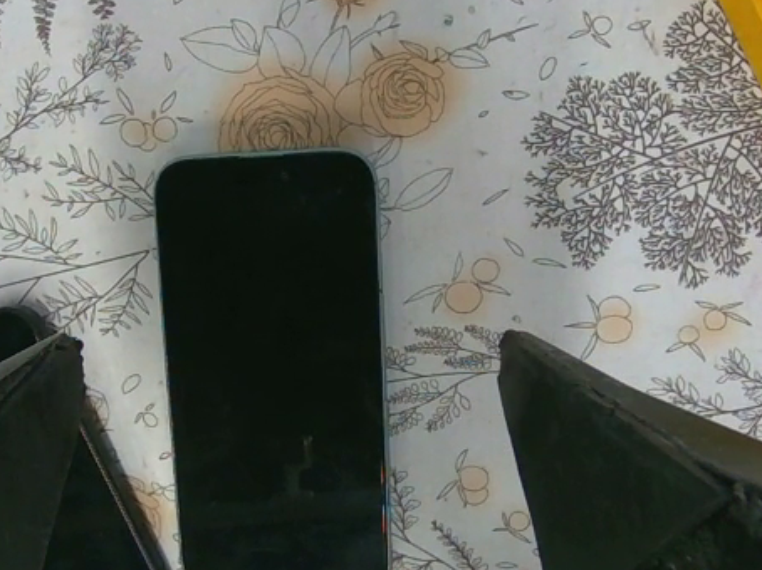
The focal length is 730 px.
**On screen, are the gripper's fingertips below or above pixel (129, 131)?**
The gripper's fingertips appear below pixel (129, 131) in the image.

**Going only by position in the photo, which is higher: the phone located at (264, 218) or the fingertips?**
The phone located at (264, 218) is higher in the photo.

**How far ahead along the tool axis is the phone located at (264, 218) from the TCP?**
I'd say 2.9 inches.

